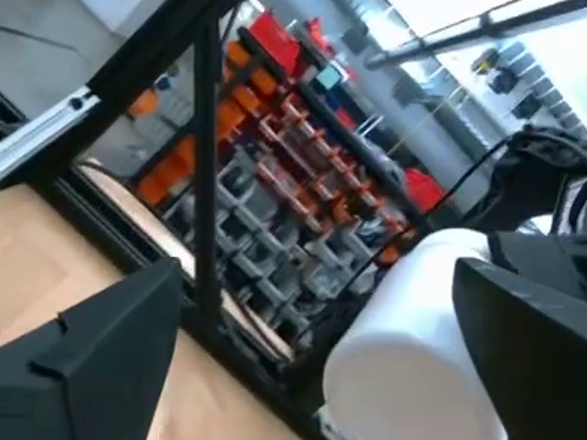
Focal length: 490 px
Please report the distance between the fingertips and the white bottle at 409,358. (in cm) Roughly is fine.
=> 3 cm
